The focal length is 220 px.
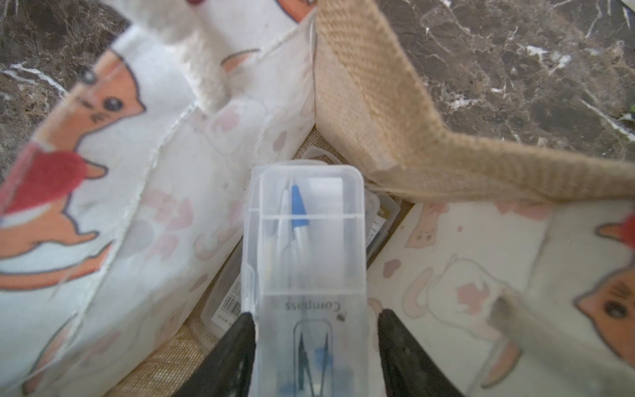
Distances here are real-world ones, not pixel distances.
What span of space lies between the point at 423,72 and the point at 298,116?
14.6cm

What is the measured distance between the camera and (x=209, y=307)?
0.17m

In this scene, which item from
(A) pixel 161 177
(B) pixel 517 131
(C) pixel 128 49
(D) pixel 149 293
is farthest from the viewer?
(B) pixel 517 131

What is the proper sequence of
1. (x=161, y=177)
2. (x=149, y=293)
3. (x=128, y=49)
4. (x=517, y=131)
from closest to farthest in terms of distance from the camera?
(x=128, y=49)
(x=161, y=177)
(x=149, y=293)
(x=517, y=131)

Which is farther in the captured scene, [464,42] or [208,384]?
[464,42]

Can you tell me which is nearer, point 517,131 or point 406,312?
point 406,312

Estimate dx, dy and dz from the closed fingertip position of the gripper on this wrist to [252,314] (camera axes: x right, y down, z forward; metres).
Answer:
(-0.027, -0.005, -0.002)

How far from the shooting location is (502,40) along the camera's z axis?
215 mm

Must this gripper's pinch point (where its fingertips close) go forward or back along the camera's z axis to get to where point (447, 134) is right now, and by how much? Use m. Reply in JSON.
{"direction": "back", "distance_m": 0.037}

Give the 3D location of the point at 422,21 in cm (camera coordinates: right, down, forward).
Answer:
(10.3, -15.8, 21.4)

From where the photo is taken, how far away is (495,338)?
77 mm

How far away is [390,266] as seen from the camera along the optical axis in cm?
15.9

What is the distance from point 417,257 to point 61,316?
163mm

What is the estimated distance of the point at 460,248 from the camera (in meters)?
0.11

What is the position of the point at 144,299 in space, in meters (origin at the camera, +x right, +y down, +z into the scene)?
(-0.080, 0.044, 0.104)

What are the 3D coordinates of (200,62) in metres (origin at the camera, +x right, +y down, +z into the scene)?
(-0.033, -0.036, 0.063)

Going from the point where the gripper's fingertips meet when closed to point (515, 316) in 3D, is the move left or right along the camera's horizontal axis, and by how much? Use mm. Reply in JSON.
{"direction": "right", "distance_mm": 65}

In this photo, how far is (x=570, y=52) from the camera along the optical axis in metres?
0.22

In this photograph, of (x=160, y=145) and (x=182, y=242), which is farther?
(x=182, y=242)

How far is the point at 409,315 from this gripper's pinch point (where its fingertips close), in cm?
5.4

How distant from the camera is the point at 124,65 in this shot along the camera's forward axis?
0.185 ft

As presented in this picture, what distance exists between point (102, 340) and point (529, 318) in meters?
0.15

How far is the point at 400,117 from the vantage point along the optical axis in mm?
67

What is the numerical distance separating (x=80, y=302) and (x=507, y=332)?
0.471ft

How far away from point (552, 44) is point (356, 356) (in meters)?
0.32

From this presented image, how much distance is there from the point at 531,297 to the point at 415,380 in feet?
0.15

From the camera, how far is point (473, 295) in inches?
3.61
